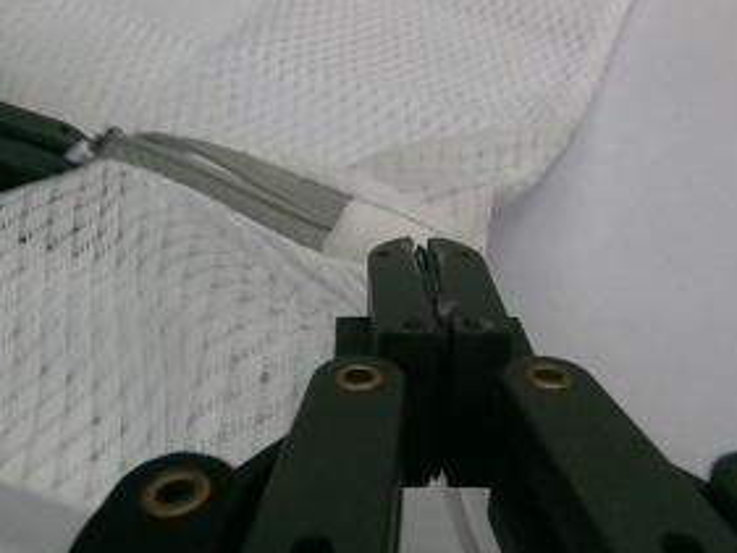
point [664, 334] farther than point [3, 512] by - 0.9 inches
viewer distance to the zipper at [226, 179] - 6.9 inches
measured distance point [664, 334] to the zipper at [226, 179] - 5.5 inches
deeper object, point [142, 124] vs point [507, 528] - Point [142, 124]
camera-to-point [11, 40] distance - 9.9 inches
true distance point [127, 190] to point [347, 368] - 4.0 inches
